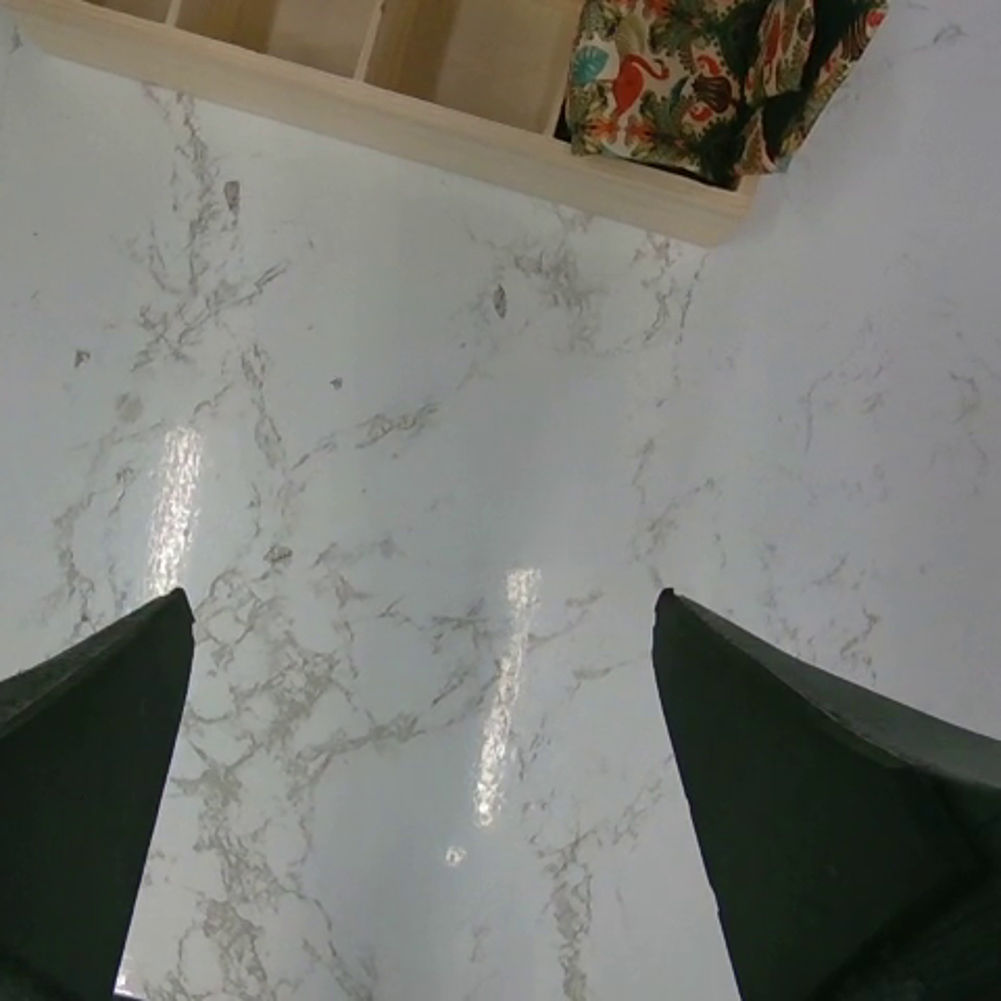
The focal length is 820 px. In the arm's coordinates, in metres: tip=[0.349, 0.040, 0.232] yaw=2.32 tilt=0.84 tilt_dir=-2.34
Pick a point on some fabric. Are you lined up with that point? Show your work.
Fabric: at (705, 88)
Where the gripper would land if lowered straight down: (453, 535)
Error right in the image ≈ 0.091 m
Error up in the image ≈ 0.163 m
Image right, in the arm's axes = (cos(yaw), sin(yaw)) = (cos(2.32), sin(2.32)) = (-0.681, 0.732)
Image up, in the arm's axes = (-sin(yaw), cos(yaw)) = (-0.732, -0.681)
Move = error right * image right + error up * image up = 0.091 * (-0.681, 0.732) + 0.163 * (-0.732, -0.681) = (-0.181, -0.044) m
Target = tip + move = (0.349, 0.040) + (-0.181, -0.044) = (0.168, -0.004) m
Length of the move = sqrt((-0.181)^2 + (-0.044)^2) = 0.186 m
Lined up (within 0.02 m)? 0.186 >= 0.02, so no
